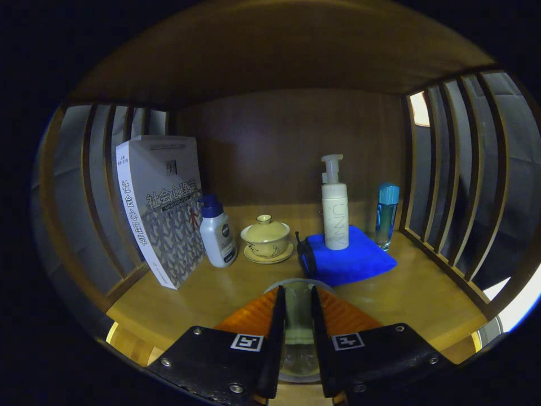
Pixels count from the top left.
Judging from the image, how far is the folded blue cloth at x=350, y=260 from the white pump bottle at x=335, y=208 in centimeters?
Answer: That's roughly 9.6 centimetres.
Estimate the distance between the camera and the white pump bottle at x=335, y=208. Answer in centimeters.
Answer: Estimated at 27.6 centimetres.
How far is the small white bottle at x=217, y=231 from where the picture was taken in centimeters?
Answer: It's 27.0 centimetres away.
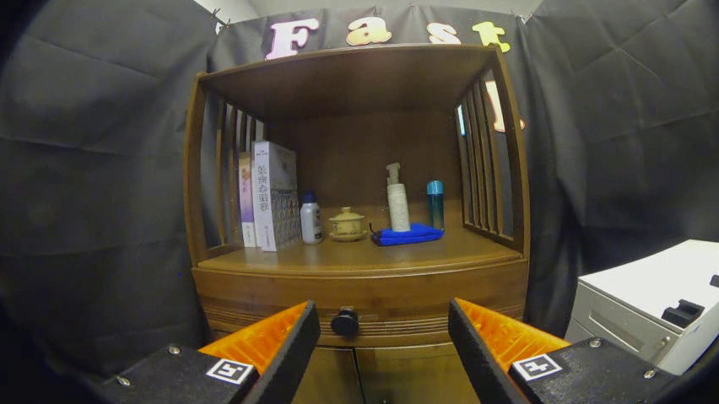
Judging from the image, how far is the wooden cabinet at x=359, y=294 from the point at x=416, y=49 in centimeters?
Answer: That's roughly 43.6 centimetres.
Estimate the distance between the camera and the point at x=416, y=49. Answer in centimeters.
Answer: Estimated at 37.1 centimetres.
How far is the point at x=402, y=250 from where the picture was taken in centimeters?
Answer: It's 49.0 centimetres away.
